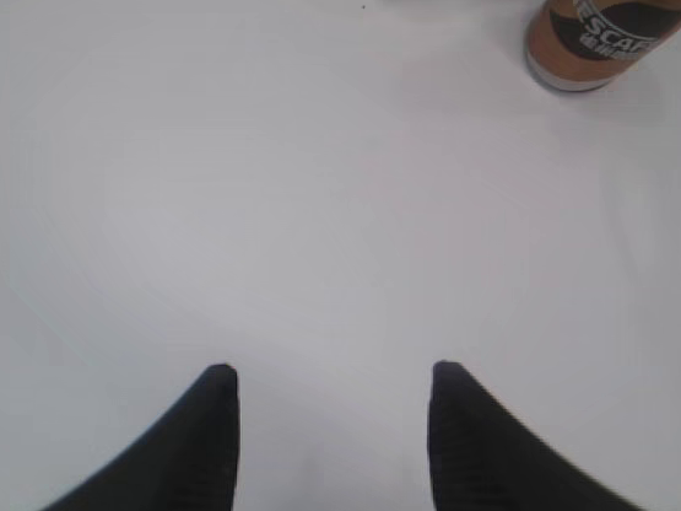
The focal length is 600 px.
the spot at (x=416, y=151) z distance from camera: 0.33 meters
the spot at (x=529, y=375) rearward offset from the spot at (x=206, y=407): 0.22 meters
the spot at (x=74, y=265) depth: 0.30 meters
